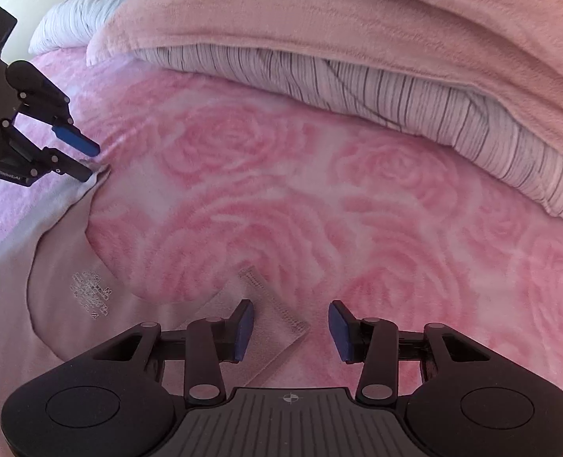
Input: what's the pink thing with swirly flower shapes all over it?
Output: rose-print bedding
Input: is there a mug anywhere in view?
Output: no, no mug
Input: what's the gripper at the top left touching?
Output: It's at the edge of the pale mauve garment.
Input: Say the depth of the folded striped quilt at (409, 94).
Output: 202 millimeters.
Input: Which object, the point at (198, 271) or the point at (158, 158), has more distance to the camera?
Output: The point at (158, 158).
